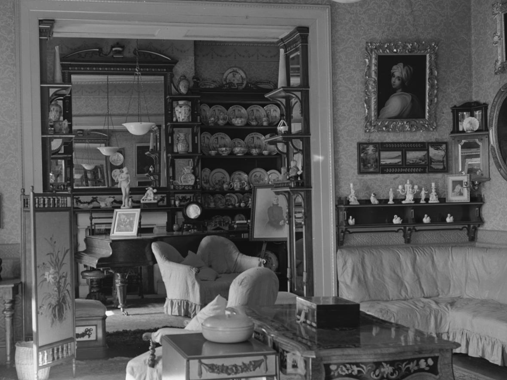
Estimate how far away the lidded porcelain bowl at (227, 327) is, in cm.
386.3
